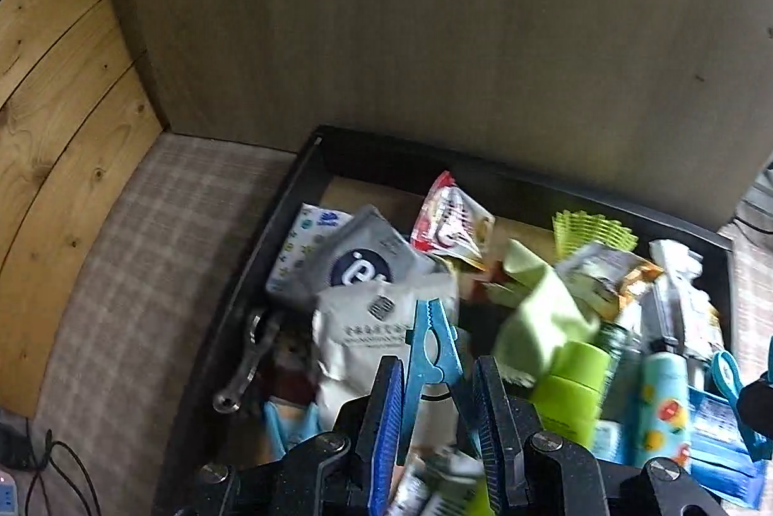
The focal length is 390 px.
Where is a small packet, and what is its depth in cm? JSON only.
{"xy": [454, 227], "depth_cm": 26.6}
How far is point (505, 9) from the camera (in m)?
0.190
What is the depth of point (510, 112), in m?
0.245
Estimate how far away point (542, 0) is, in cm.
17.9
